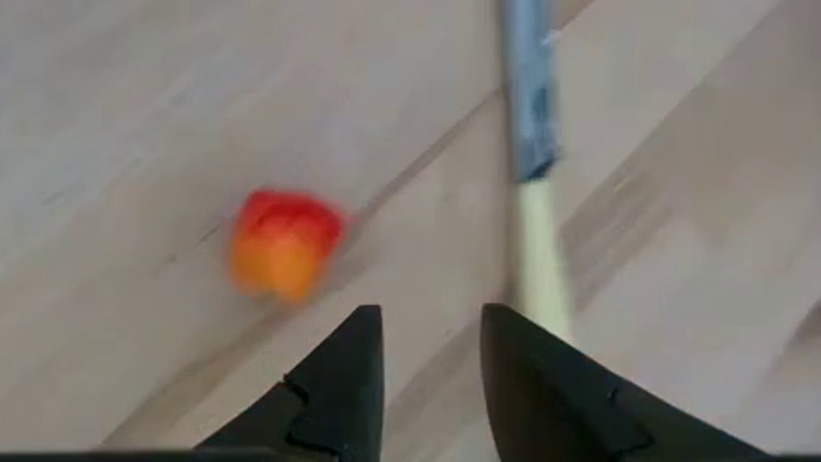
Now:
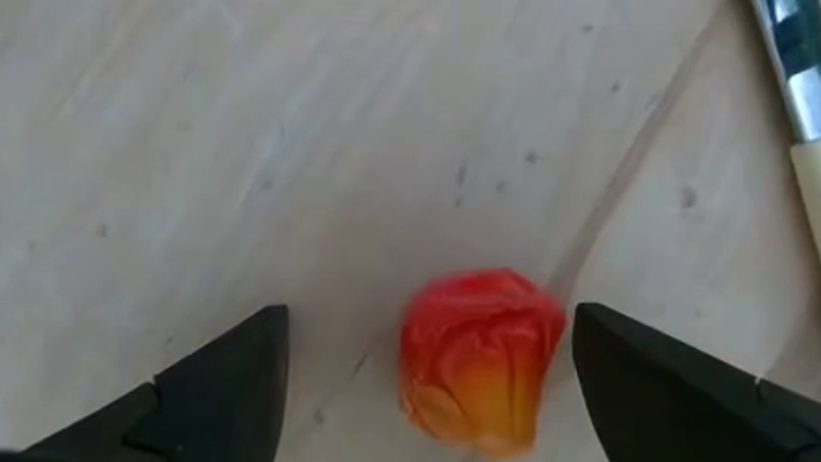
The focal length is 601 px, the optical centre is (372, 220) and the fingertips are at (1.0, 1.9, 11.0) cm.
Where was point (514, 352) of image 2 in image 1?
[307, 235]
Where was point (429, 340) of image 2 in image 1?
[256, 217]
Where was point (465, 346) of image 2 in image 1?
[274, 225]
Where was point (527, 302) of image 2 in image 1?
[324, 210]
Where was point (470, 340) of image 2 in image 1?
[278, 222]
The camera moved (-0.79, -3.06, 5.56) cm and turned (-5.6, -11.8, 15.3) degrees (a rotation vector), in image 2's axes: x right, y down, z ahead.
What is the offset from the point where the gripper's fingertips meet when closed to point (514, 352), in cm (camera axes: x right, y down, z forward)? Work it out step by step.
In image 1: (307, 235)
Lens distortion: small
With the camera's turn undone = (307, 235) rotated by (5.6, 11.8, -15.3) degrees = (428, 177)
Parallax in y = 177 - 352 = -175 px
Pixels from centre = 177 - 220 = -43 px
Depth = (focal length · move down - pixels from centre · move ahead) / parallax = (601 · (-3.06) - (-43) · 5.56) / (-175) = (-1839.06 - (-239.08)) / (-175) = -1599.98 / (-175) = 9.1 cm
Right of the camera = (x - centre x) · depth / focal length = (514 - 372) · 9.1 / 601 = 2.2 cm
Down from the camera = (y - centre y) · depth / focal length = (352 - 220) · 9.1 / 601 = 2.0 cm
Offset = (right, down, depth) - fingertips = (2.2, 2.0, 9.1) - (1.0, 1.9, 11.0) = (1.2, 0.1, -1.9) cm
Between the fingers? yes
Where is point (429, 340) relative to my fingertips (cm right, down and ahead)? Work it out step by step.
In image 1: (256, 217)
Lens distortion: small
With the camera's turn undone = (256, 217) rotated by (5.6, 11.8, -15.3) degrees = (375, 173)
Parallax in y = 173 - 340 = -167 px
Pixels from centre = 173 - 220 = -47 px
Depth = (focal length · move down - pixels from centre · move ahead) / parallax = (601 · (-3.06) - (-47) · 5.56) / (-167) = (-1839.06 - (-261.32)) / (-167) = -1577.74 / (-167) = 9.4 cm
Right of the camera = (x - centre x) · depth / focal length = (429 - 372) · 9.4 / 601 = 0.9 cm
Down from the camera = (y - centre y) · depth / focal length = (340 - 220) · 9.4 / 601 = 1.9 cm
Offset = (right, down, depth) - fingertips = (0.9, 1.9, 9.4) - (1.0, 1.9, 11.0) = (-0.1, 0.0, -1.6) cm
Between the fingers? yes
